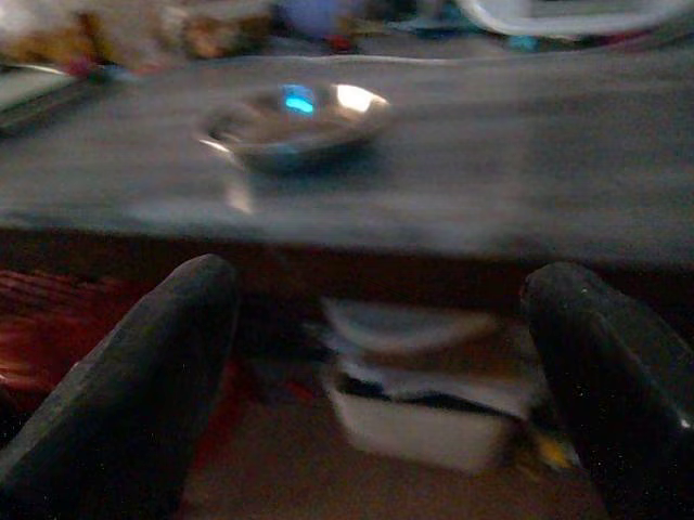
Does point (x=154, y=380) appear closer to the camera than point (x=619, y=185) in this picture?
A) No
B) Yes
-> B
Pick the farther one: point (x=36, y=33) or point (x=638, y=417).
A) point (x=638, y=417)
B) point (x=36, y=33)
-> B
Depth reading at point (x=585, y=382)?
A) 3 inches
B) 5 inches
-> A
what depth is point (x=374, y=190) at
A) 7 inches
B) 11 inches
C) 5 inches
-> B
Could you tell me how far apart point (x=638, y=417) and point (x=146, y=377) really are?
A) 3 inches
B) 6 inches
-> A
